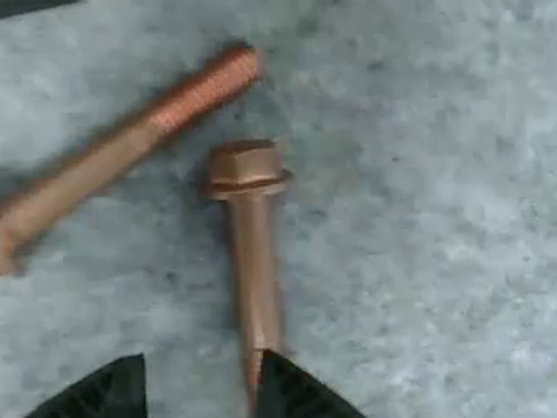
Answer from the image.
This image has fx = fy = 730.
Relative to the camera, the point at 163,378 is deeper than the point at 131,417 by 0.060 m.
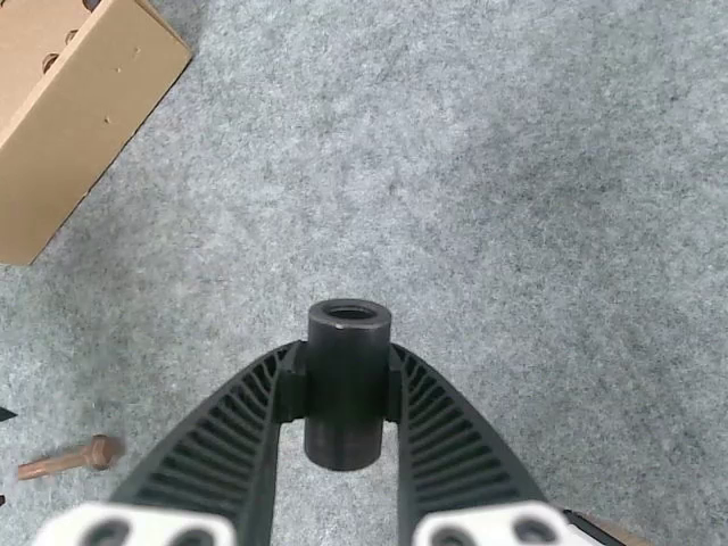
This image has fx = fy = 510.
Relative to the camera, the point at 629,56 is deeper than the point at 477,485 by 0.178 m.
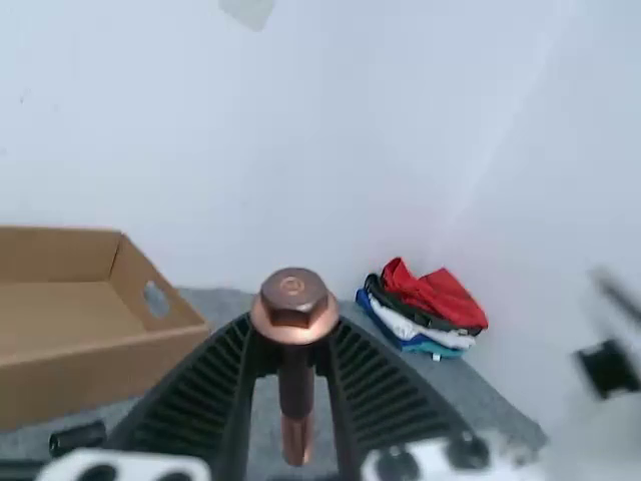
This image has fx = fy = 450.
Relative to the camera, the point at 173,124 is deeper than the point at 33,451 by 0.186 m.
